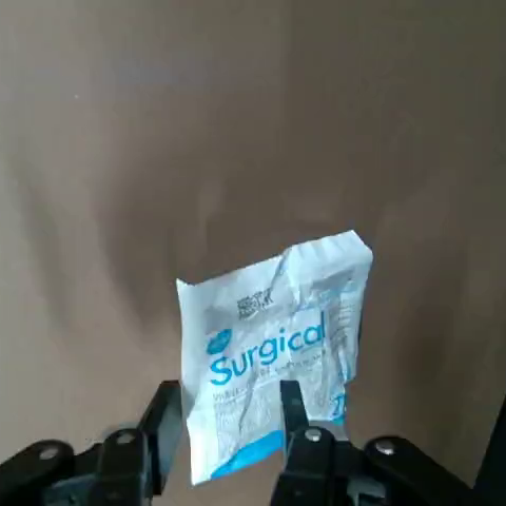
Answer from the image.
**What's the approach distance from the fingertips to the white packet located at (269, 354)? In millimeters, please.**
~6 mm

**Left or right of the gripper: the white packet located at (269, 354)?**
right

